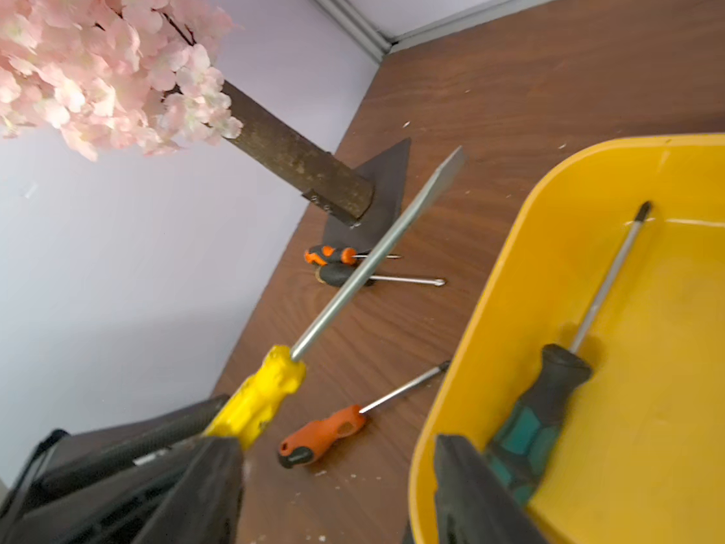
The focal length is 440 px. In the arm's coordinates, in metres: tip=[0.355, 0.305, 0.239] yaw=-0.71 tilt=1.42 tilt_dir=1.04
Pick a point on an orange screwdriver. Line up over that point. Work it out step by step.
Orange screwdriver: at (309, 443)
Spot straight below the gripper: below the image
Gap right in the image ≈ -0.243 m
Gap up in the image ≈ 0.141 m
Image right, in the arm's axes = (cos(yaw), sin(yaw)) = (cos(-0.71), sin(-0.71)) = (0.758, -0.652)
Image up, in the arm's axes = (-sin(yaw), cos(yaw)) = (0.652, 0.758)
Move = gap right · image right + gap up · image up = -0.243 · (0.758, -0.652) + 0.141 · (0.652, 0.758) = (-0.092, 0.265) m
Goal = tip + move = (0.355, 0.305) + (-0.092, 0.265) = (0.263, 0.570) m
Length of the move = √((-0.092)² + 0.265²) = 0.281 m
Already lined up (within 0.02 m)? 0.281 ≥ 0.02, so no
